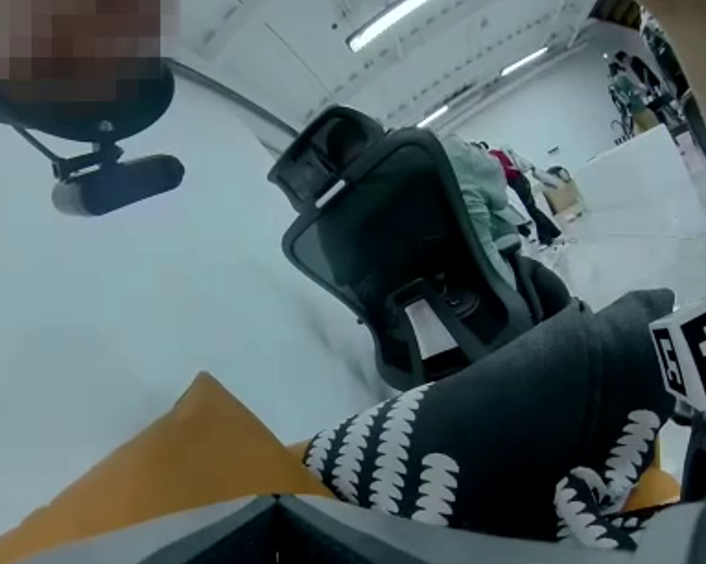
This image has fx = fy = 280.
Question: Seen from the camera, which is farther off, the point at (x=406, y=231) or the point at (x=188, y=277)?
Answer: the point at (x=406, y=231)

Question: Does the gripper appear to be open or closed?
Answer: It cannot be determined

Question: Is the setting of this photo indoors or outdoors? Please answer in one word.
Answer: Indoors

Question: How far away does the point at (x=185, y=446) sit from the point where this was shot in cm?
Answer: around 20.9 cm

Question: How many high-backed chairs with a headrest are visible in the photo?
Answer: One chair

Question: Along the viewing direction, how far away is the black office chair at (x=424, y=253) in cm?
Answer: around 73.4 cm

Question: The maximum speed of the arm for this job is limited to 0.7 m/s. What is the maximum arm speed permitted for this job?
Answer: The maximum permitted arm speed is 0.7 m/s.

